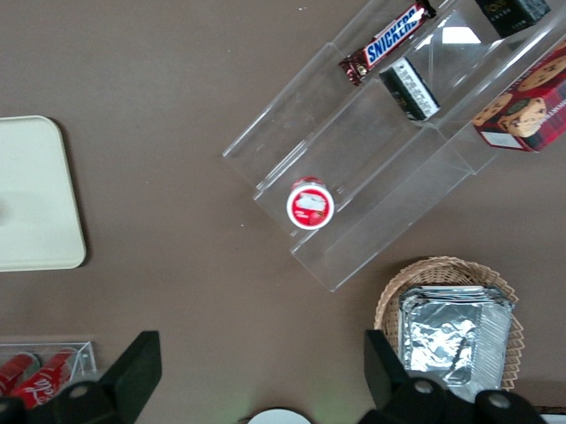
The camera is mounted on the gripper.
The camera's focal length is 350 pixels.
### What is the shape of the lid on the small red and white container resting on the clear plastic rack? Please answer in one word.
Round

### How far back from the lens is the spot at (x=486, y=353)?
about 56.3 centimeters

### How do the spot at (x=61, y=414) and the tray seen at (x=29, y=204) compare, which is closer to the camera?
the spot at (x=61, y=414)

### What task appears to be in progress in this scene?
A gripper appears to be positioned above a tabletop to handle or sort packaged items among containers.

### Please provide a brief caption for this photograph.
Robot gripper above assorted snacks and containers

